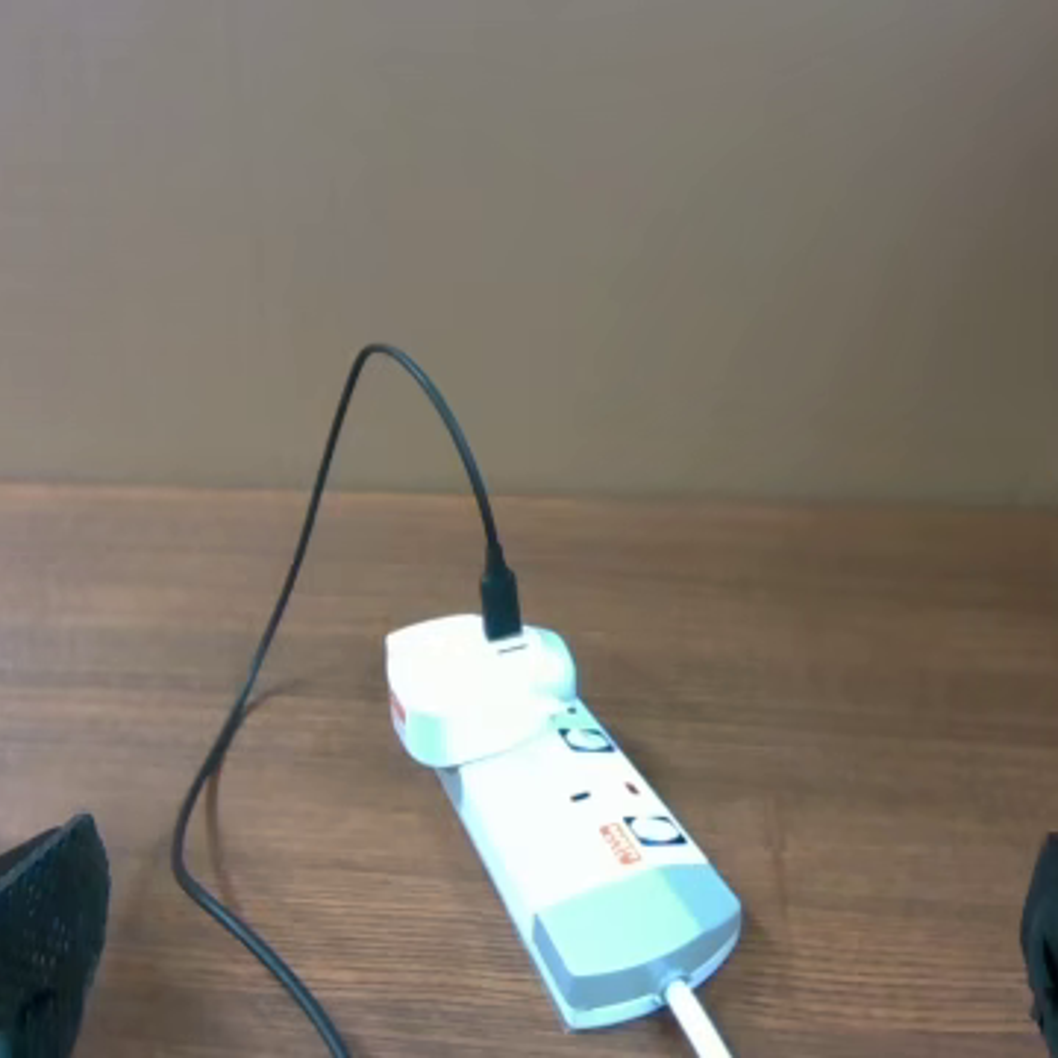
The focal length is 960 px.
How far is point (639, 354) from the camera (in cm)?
61.3
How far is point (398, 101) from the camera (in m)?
0.552
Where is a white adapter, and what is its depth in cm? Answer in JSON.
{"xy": [612, 886], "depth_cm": 30.2}
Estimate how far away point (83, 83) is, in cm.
55.5
